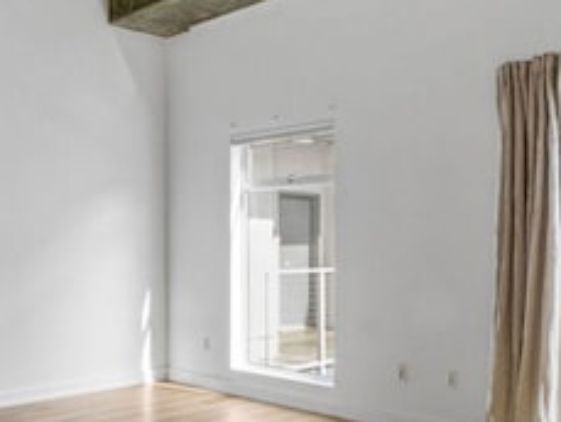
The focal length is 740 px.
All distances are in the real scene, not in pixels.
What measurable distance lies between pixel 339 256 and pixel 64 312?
2.45 m

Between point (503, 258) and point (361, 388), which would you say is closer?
point (503, 258)

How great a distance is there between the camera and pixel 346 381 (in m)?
5.55

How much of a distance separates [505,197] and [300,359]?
3.13 meters

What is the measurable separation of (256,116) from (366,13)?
1.34 meters

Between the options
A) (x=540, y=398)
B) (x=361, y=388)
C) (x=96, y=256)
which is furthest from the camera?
(x=96, y=256)

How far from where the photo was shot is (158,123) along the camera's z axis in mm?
7114

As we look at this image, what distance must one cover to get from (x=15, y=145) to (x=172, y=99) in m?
1.66

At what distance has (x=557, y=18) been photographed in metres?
4.52

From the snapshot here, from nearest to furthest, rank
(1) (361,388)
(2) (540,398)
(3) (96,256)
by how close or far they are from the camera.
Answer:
(2) (540,398)
(1) (361,388)
(3) (96,256)

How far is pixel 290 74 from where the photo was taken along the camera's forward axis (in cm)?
608

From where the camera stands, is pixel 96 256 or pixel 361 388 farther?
pixel 96 256

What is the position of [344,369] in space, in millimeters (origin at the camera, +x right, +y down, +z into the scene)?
(481, 1207, 5576)

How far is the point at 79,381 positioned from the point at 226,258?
1.67 m

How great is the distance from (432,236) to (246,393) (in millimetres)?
2305

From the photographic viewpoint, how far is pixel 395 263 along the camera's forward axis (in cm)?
527

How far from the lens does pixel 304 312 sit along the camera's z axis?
7.01 m

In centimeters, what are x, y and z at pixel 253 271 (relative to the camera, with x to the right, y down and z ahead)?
(-25, 56, 680)

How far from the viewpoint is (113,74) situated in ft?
22.2

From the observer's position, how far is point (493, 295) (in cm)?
468

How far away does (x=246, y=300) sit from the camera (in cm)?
667

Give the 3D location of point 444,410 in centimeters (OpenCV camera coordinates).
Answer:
(110, 135, 493)
